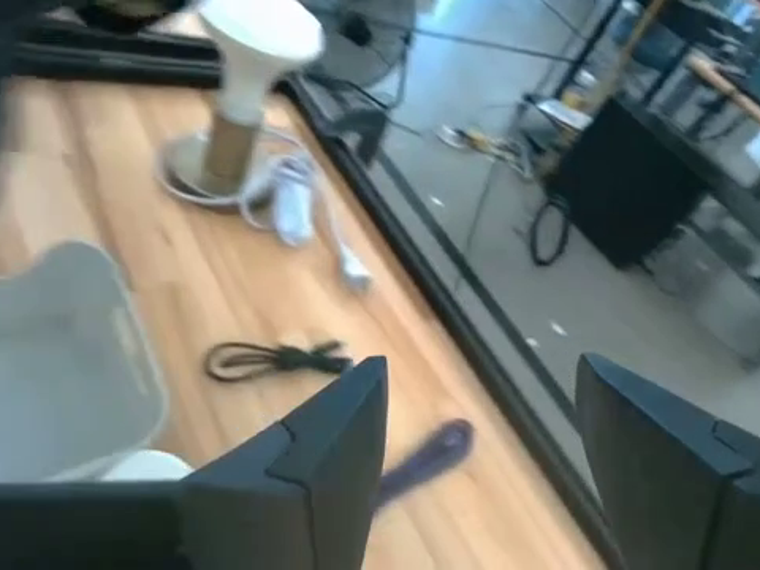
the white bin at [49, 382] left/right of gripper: Left
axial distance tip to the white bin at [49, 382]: 17.4 cm
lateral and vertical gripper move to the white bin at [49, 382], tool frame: Left 24.8 cm / down 10.8 cm
